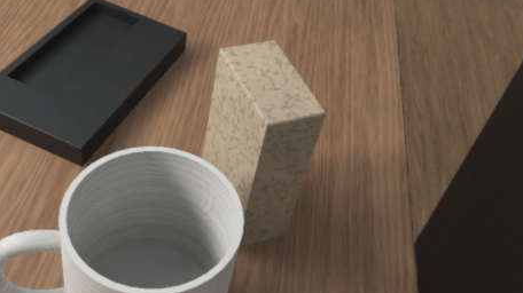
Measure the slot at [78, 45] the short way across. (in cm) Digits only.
4.1
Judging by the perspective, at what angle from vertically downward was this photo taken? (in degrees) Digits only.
44
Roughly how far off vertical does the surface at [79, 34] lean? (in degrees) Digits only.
89
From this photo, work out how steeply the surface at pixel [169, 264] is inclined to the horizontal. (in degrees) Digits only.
0
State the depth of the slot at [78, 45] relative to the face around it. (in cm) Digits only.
0.9
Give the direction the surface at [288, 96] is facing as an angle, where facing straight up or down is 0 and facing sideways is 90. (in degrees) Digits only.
0
